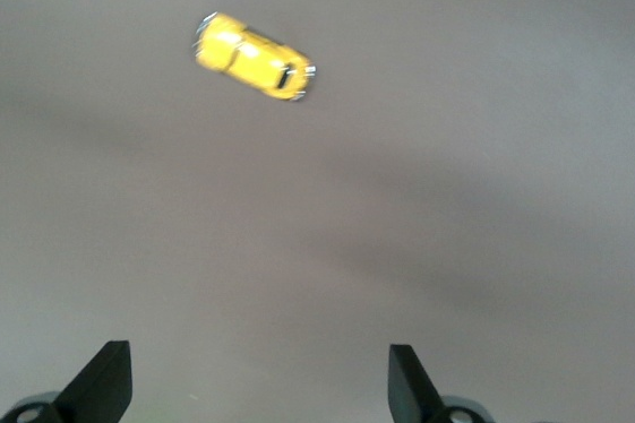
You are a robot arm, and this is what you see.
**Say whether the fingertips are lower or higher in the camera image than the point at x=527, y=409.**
Higher

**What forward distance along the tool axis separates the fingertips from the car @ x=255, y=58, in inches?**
About 9.9 inches

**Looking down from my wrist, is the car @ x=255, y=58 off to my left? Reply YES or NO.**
YES

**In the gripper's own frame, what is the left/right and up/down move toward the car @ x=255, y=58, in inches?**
Left 0.8 inches; up 6.1 inches

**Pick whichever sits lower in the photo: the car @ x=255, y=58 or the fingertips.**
The fingertips

